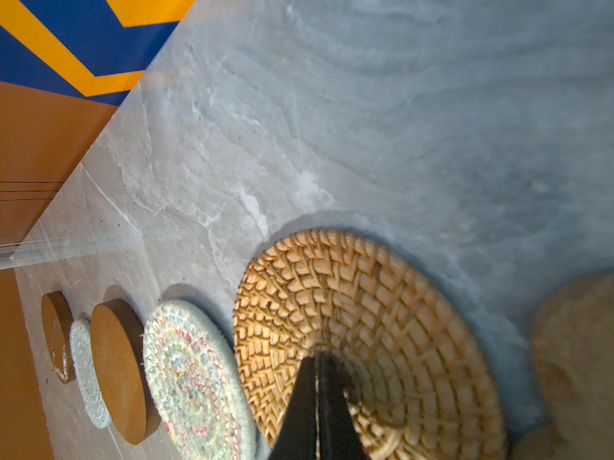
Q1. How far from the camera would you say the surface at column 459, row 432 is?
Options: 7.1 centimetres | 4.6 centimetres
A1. 7.1 centimetres

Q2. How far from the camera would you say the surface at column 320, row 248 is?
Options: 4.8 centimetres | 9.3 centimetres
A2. 9.3 centimetres

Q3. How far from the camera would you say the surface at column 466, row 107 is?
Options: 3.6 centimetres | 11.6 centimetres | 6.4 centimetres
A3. 6.4 centimetres

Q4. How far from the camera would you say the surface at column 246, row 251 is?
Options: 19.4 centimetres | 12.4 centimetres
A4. 12.4 centimetres

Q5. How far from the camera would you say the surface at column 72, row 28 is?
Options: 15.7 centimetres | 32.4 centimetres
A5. 15.7 centimetres

